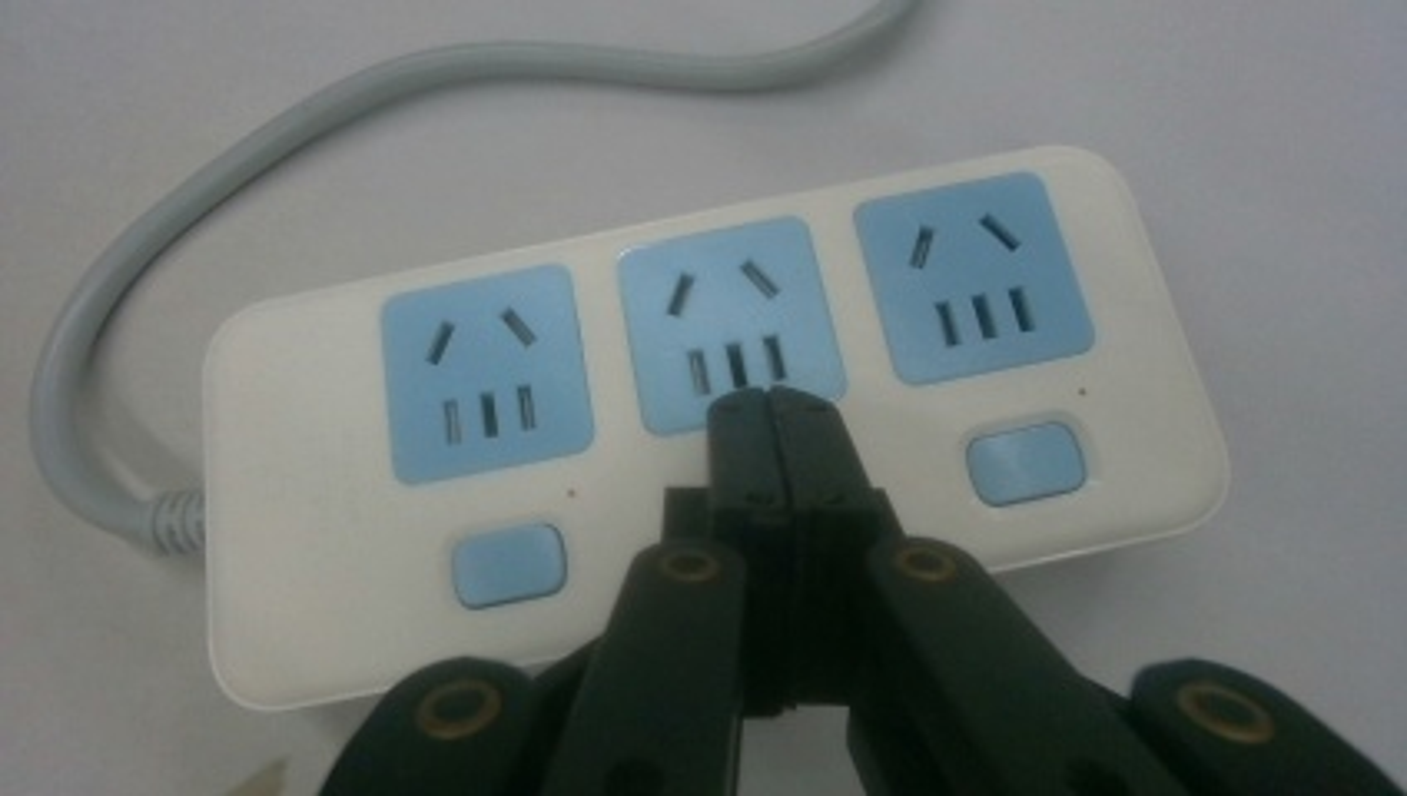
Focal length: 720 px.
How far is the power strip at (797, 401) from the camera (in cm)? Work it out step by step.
Actual size ~ 16.3 cm
Edge pixels: (212, 519), (1178, 326)
Apparent size = sqrt((1178 - 212)**2 + (519 - 326)**2) = 985 px
Distance from the camera = focal length * actual size / apparent size = 720 * 16.3 / 985 = 11.9 cm
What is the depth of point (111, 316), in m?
0.159
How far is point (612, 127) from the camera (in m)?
0.165
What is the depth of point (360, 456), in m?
0.119
